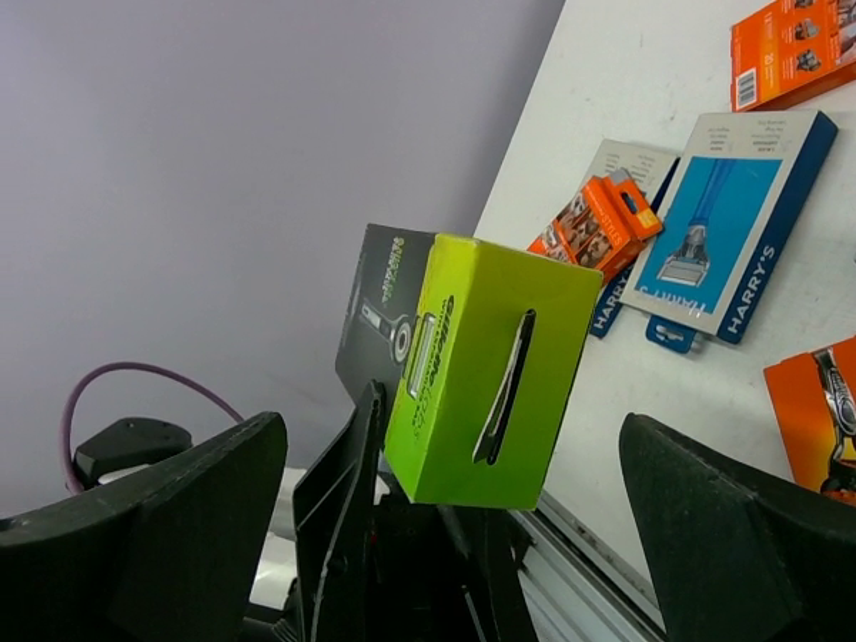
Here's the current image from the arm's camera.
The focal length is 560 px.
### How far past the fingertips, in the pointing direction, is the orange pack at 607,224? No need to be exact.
352 millimeters.

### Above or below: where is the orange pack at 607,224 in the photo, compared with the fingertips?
Above.

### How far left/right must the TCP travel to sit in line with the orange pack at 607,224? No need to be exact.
150 millimeters to the right.

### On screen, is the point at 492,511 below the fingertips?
Yes.

